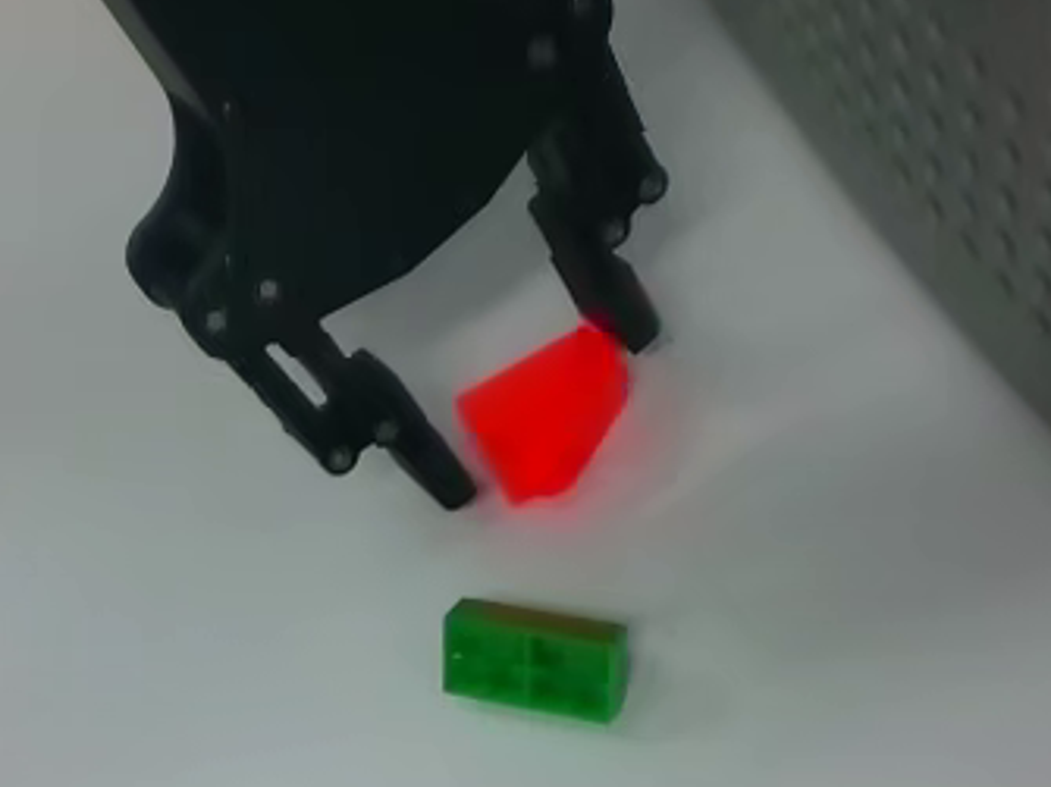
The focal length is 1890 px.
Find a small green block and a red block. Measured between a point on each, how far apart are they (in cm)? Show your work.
Small green block: at (519, 660), depth ≈ 33.5 cm
Red block: at (541, 418), depth ≈ 35.5 cm
Offset across the image ≈ 4.5 cm
Depth offset = 35.5 - 33.5 = 2.0 cm
Straight-line distance = √(offset across the image² + depth offset²) = √(4.5² + 2.0²) = 4.9 cm
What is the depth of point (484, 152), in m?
0.304
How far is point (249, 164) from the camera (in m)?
0.287
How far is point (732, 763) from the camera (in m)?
0.326
